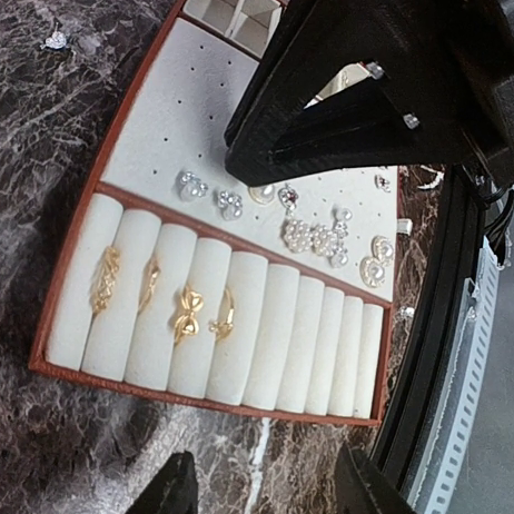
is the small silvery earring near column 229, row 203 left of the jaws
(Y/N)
Y
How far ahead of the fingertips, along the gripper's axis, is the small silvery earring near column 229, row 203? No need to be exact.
7 centimetres or so.
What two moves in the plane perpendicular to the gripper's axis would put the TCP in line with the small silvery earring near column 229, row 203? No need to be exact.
It's 1 centimetre left and 5 centimetres up.
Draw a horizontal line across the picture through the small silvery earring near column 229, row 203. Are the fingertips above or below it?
The fingertips appear below the small silvery earring near column 229, row 203 in the picture.
